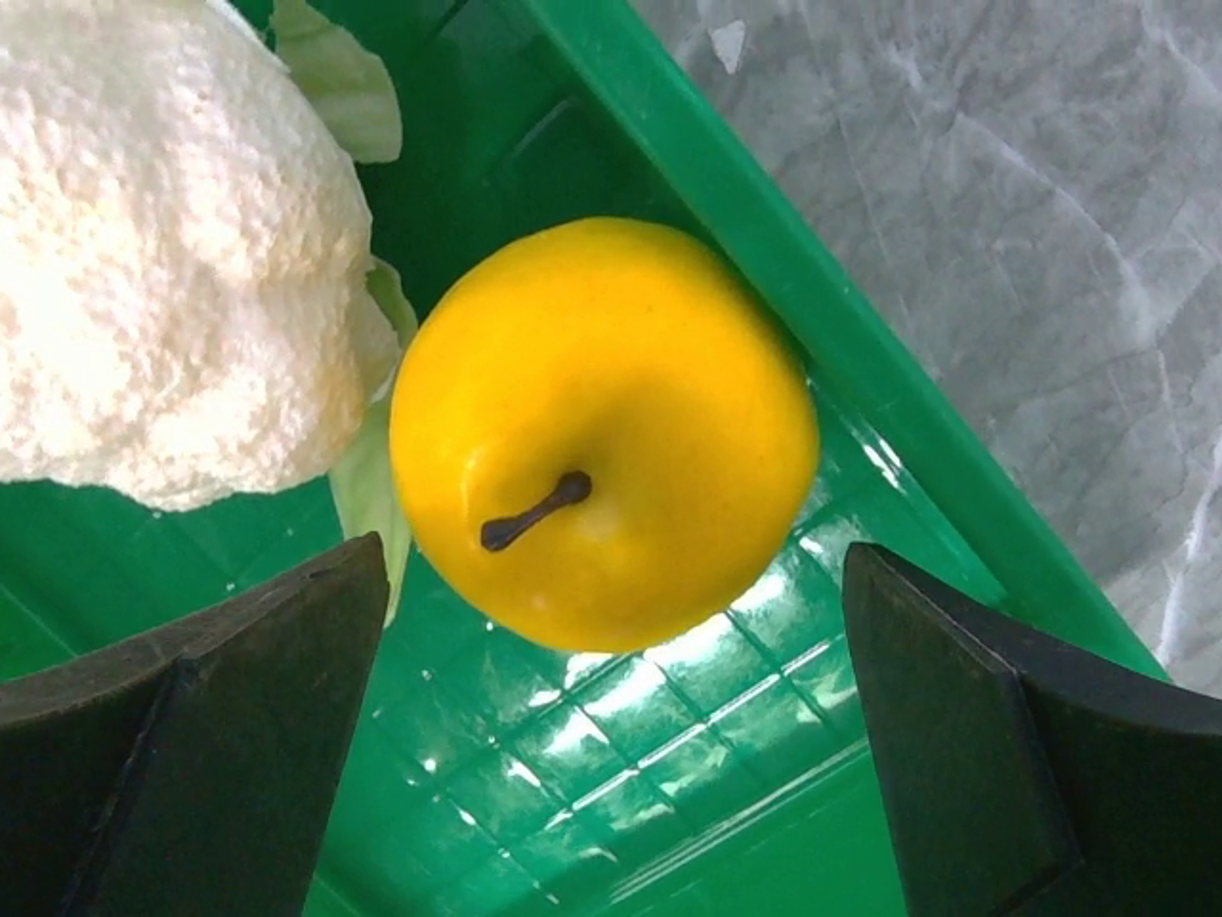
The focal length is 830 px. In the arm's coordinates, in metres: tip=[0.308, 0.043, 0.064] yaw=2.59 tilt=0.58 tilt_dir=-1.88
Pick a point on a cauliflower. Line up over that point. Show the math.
Cauliflower: pixel (71, 249)
Going straight down, the gripper lands at: (614, 558)
Error right in the image ≈ -0.073 m
Error up in the image ≈ 0.055 m
Image right, in the arm's axes = (cos(yaw), sin(yaw)) = (cos(2.59), sin(2.59)) = (-0.852, 0.524)
Image up, in the arm's axes = (-sin(yaw), cos(yaw)) = (-0.524, -0.852)
Move = error right * image right + error up * image up = -0.073 * (-0.852, 0.524) + 0.055 * (-0.524, -0.852) = (0.033, -0.085) m
Target = tip + move = (0.308, 0.043) + (0.033, -0.085) = (0.341, -0.042) m
Length of the move = sqrt(0.033^2 + (-0.085)^2) = 0.091 m
Lined up to begin with (within 0.02 m)? 0.091 >= 0.02, so no
